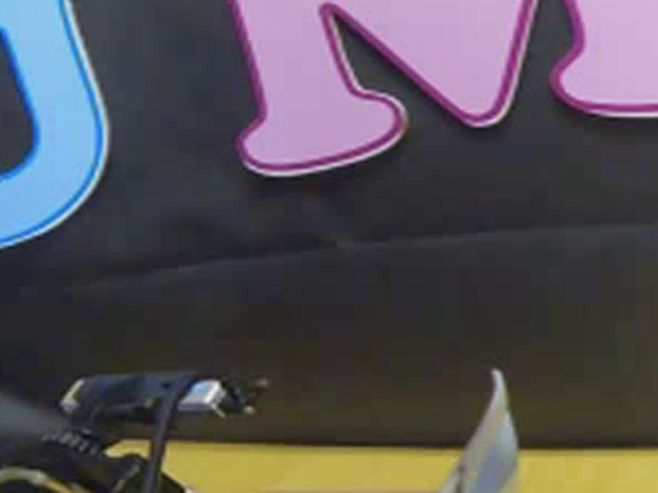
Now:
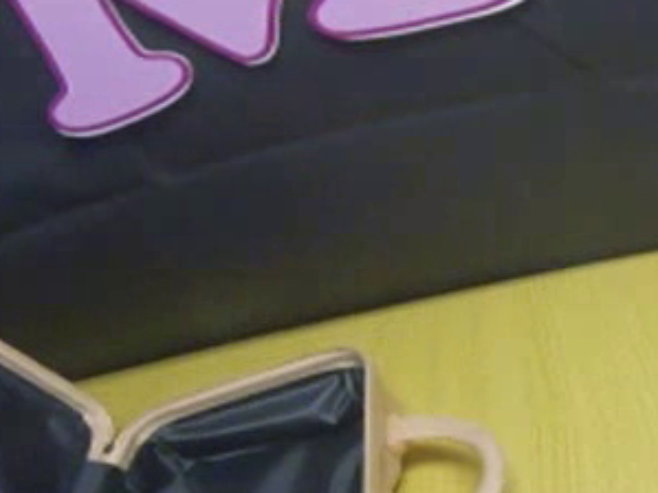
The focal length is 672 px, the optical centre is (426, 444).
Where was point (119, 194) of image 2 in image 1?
[294, 251]
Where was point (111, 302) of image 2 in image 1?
[253, 372]
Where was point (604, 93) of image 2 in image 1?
out of view
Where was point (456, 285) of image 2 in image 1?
[649, 442]
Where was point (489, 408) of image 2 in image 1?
out of view
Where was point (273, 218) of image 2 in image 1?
[461, 316]
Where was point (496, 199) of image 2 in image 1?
out of view
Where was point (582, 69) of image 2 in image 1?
out of view
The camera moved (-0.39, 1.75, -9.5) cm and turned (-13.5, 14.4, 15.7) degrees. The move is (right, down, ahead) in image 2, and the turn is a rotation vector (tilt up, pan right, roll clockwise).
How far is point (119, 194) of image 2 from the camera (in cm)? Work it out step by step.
In image 1: (294, 251)
Lens distortion: too large to triangulate
Estimated depth ~ 47.3 cm
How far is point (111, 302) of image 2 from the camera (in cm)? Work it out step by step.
In image 1: (253, 372)
Lens distortion: too large to triangulate
Estimated depth ~ 58.4 cm
